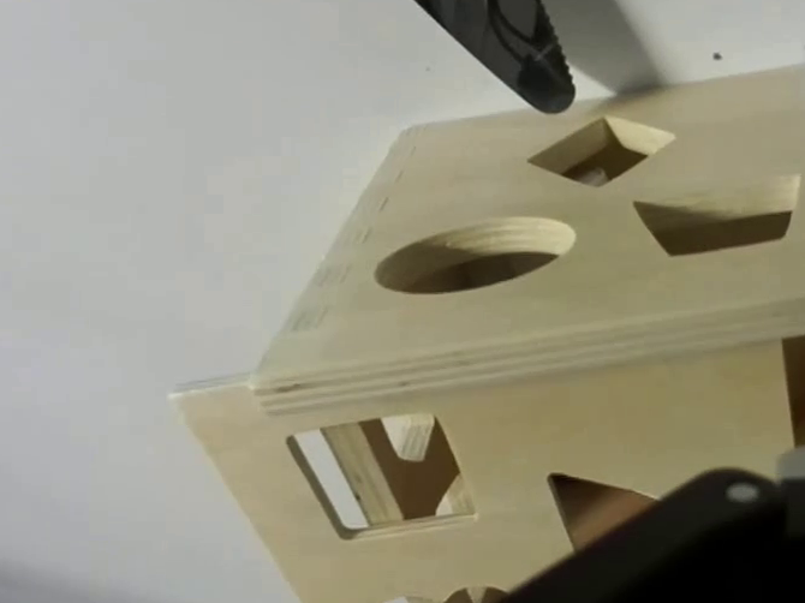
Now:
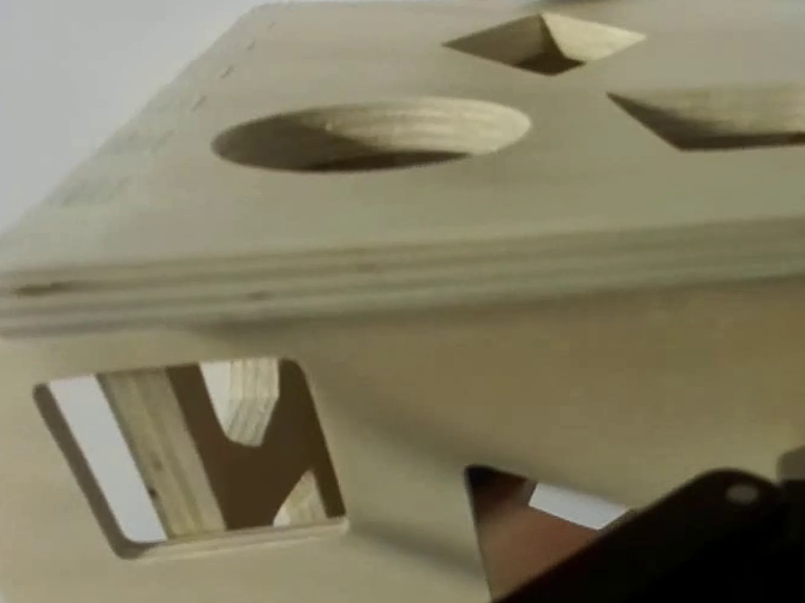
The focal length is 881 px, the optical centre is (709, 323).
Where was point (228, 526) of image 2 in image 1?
[405, 517]
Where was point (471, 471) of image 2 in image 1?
[553, 477]
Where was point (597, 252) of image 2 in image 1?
[605, 342]
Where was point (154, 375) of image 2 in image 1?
[352, 426]
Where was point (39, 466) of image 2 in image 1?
[292, 484]
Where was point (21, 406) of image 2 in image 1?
[280, 450]
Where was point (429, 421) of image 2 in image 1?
[520, 447]
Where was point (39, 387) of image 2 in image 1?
[289, 437]
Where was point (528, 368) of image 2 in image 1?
[578, 410]
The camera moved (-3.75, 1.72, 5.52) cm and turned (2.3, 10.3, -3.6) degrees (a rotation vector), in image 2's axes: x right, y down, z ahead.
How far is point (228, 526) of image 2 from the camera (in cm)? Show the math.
Same point in image 1: (405, 517)
Lens distortion: small
With the camera's turn undone = (405, 517) rotated by (-2.3, -10.3, 3.6) degrees = (195, 546)
Disparity in x = 195 - 228 = -33 px
Pixels from centre = 195 - 709 = -514 px
Depth = (focal length · move right - pixels from centre · move ahead) / disparity = (881 · (-3.75) - (-514) · 5.52) / (-33) = (-3303.75 - (-2837.28)) / (-33) = -466.47 / (-33) = 14.1 cm
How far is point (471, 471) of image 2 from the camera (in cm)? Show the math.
Same point in image 1: (553, 477)
Lens distortion: small
With the camera's turn undone = (553, 477) rotated by (-2.3, -10.3, 3.6) degrees = (369, 507)
Disparity in x = 369 - 471 = -102 px
Pixels from centre = 369 - 709 = -340 px
Depth = (focal length · move right - pixels from centre · move ahead) / disparity = (881 · (-3.75) - (-340) · 5.52) / (-102) = (-3303.75 - (-1876.8)) / (-102) = -1426.95 / (-102) = 14.0 cm
